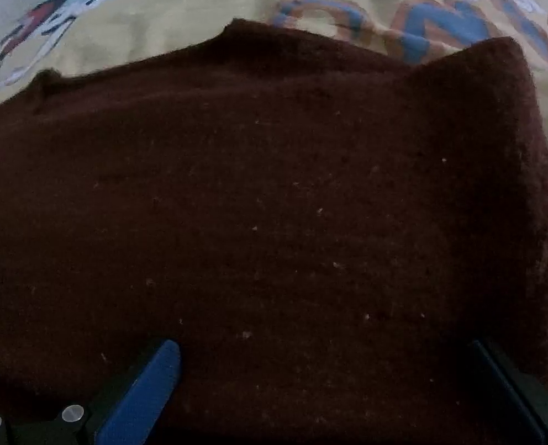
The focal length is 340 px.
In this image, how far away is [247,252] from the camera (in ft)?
0.378

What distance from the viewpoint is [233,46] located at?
177mm

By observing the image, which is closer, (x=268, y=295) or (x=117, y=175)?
(x=268, y=295)

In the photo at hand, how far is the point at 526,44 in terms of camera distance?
17.2 cm

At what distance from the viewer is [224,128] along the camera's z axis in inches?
5.65

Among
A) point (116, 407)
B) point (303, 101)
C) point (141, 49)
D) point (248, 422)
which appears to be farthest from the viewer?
point (141, 49)

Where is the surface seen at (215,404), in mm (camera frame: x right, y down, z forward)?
(-20, 57, 97)

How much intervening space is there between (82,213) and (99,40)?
0.743 feet

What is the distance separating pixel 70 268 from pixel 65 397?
54mm

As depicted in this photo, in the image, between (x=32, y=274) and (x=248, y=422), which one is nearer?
(x=248, y=422)

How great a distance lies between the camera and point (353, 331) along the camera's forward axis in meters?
0.099

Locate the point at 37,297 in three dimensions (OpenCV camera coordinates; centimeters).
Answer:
(-10.9, 3.1, 12.5)

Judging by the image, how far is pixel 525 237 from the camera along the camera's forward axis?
87 millimetres

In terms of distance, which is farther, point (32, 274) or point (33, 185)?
point (33, 185)

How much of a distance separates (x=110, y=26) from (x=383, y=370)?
1.210 ft

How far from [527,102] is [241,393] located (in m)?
0.149

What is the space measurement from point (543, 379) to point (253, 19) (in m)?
0.269

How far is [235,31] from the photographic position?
0.177 meters

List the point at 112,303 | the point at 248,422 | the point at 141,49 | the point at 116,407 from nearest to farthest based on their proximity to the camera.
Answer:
the point at 116,407, the point at 248,422, the point at 112,303, the point at 141,49

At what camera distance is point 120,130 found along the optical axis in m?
0.159

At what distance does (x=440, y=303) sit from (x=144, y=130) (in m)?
0.147

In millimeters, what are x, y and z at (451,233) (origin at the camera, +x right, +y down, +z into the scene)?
(58, 3, 102)

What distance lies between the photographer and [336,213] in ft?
0.376
